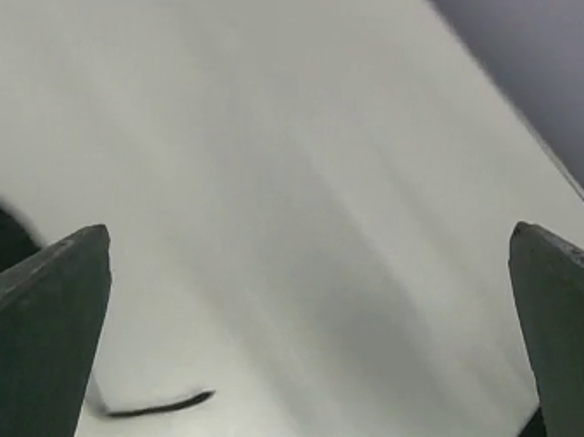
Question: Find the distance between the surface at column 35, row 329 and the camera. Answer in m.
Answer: It's roughly 0.112m from the lens.

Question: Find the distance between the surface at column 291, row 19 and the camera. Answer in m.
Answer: It's roughly 0.693m from the lens.

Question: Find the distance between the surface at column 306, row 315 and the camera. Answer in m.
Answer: It's roughly 0.557m from the lens.

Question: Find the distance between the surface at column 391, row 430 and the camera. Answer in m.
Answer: It's roughly 0.551m from the lens.

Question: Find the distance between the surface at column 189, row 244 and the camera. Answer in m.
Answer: It's roughly 0.532m from the lens.

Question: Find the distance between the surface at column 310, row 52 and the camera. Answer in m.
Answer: It's roughly 0.685m from the lens.

